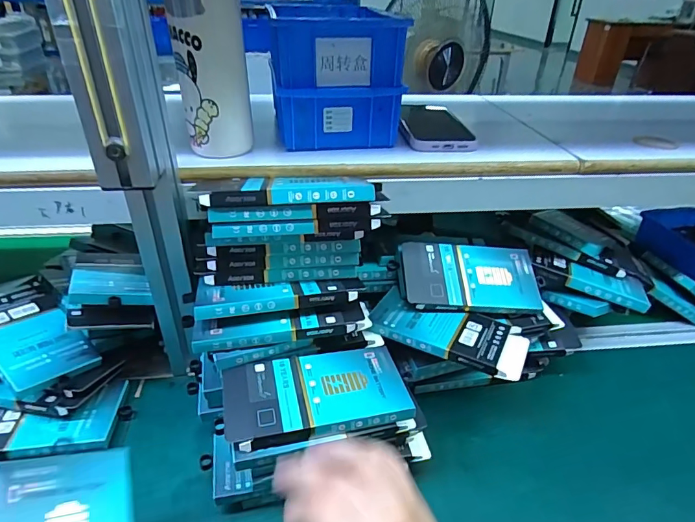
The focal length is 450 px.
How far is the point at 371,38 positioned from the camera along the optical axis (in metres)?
0.426

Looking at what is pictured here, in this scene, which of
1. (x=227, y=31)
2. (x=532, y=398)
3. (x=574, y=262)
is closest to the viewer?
(x=227, y=31)

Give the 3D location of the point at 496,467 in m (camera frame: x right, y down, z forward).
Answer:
(0.146, 0.203, 0.440)

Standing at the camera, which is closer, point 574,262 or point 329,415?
point 329,415

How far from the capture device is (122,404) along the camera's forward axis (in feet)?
1.539

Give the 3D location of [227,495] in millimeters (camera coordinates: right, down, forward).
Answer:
(-101, 197, 377)

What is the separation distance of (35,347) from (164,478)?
188 mm

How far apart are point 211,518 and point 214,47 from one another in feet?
1.351

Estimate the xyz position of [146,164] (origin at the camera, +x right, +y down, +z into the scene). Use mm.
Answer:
(-152, -73, 339)

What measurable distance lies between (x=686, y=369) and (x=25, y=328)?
0.758 metres

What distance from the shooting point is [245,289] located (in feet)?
1.381

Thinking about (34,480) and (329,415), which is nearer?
(34,480)

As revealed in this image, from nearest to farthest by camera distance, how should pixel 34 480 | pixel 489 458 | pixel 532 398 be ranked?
pixel 34 480 → pixel 489 458 → pixel 532 398

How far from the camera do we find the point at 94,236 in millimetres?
616

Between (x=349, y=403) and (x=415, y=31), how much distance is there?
1089 mm

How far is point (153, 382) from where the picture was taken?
0.506 metres

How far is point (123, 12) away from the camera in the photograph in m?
0.298

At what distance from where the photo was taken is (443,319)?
465 millimetres

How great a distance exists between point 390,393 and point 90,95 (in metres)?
0.321

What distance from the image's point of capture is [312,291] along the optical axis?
41.3 cm

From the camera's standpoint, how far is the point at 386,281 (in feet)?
1.727

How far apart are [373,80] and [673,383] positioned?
49.2 centimetres

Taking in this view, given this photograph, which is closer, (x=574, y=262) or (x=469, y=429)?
(x=469, y=429)
